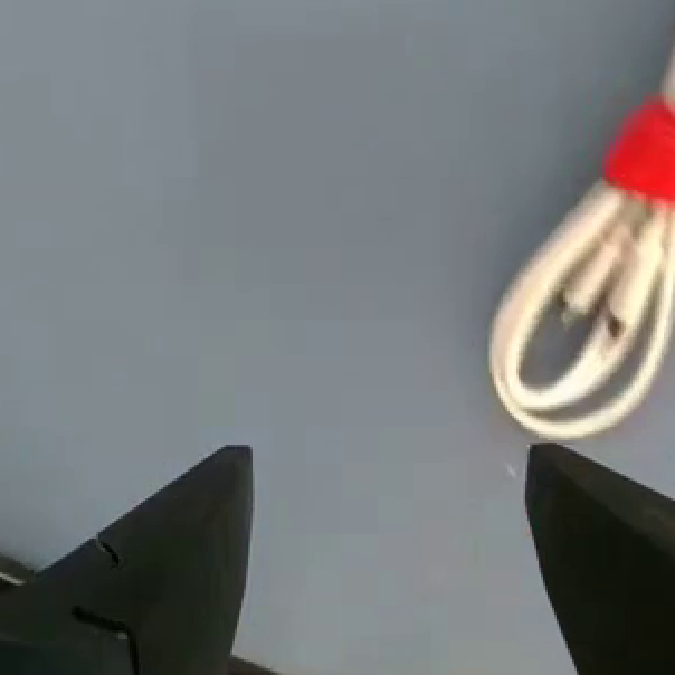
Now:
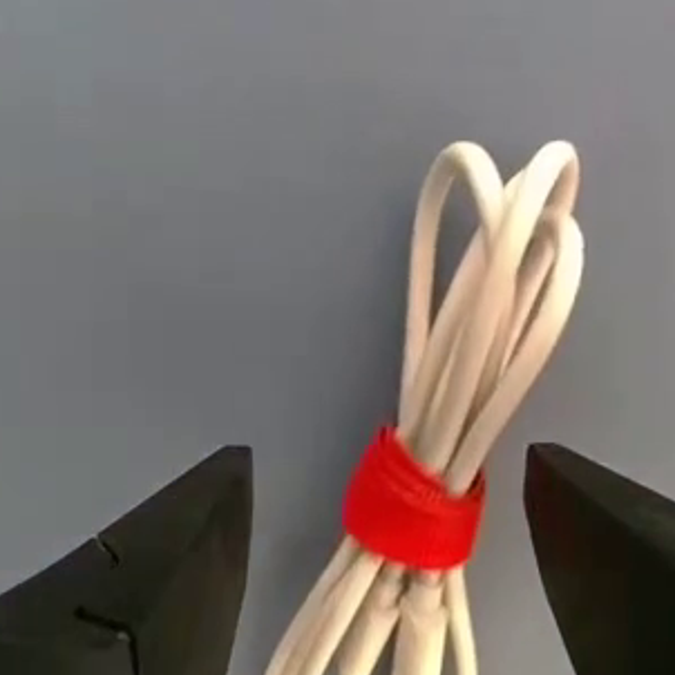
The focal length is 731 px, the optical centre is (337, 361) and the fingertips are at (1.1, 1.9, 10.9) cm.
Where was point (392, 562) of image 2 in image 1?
[635, 195]
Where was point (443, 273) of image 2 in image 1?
out of view
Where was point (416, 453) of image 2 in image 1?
out of view
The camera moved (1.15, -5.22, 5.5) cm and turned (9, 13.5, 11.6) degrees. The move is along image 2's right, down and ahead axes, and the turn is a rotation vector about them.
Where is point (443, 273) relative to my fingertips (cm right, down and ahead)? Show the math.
Match in image 1: out of view, so can't triangulate
Depth: about 11.7 cm
Right of the camera = (x - centre x) * depth / focal length = (443 - 337) * 11.7 / 731 = 1.7 cm
Down from the camera = (y - centre y) * depth / focal length = (273 - 361) * 11.7 / 731 = -1.4 cm
Offset = (right, down, depth) - fingertips = (1.7, -1.4, 11.7) - (1.1, 1.9, 10.9) = (0.6, -3.3, 0.8) cm
Between the fingers? no
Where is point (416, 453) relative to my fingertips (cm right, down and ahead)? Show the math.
Match in image 1: out of view, so can't triangulate
Depth: about 10.8 cm
Right of the camera = (x - centre x) * depth / focal length = (416 - 337) * 10.8 / 731 = 1.2 cm
Down from the camera = (y - centre y) * depth / focal length = (453 - 361) * 10.8 / 731 = 1.4 cm
Offset = (right, down, depth) - fingertips = (1.2, 1.4, 10.8) - (1.1, 1.9, 10.9) = (0.1, -0.5, -0.1) cm
Between the fingers? yes
